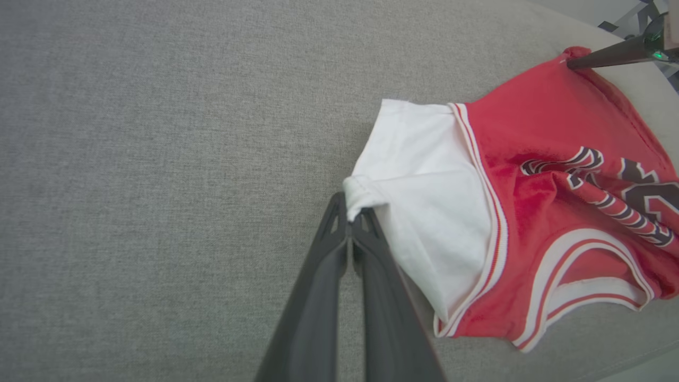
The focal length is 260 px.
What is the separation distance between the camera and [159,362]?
4.96 inches

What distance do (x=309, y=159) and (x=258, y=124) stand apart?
0.136 feet

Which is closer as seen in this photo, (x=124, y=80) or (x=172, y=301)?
(x=172, y=301)

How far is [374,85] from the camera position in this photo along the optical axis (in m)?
0.207

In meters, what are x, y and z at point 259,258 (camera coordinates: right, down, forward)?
(-0.046, 0.044, 0.149)

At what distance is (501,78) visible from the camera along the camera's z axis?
9.95 inches

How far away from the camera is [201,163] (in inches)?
6.09

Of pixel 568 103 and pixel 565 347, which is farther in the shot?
pixel 568 103

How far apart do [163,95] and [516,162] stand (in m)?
0.262

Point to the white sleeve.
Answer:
(424, 201)

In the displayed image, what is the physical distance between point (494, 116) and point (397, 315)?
0.716 feet

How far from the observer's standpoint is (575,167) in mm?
208

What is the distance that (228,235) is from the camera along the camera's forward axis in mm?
148

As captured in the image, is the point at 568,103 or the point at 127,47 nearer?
the point at 127,47

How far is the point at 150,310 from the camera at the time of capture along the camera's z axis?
12.9 cm

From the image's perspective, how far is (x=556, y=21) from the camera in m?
0.368

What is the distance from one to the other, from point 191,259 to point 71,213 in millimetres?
67

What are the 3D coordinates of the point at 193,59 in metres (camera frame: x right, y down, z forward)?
(-0.100, -0.084, 0.176)
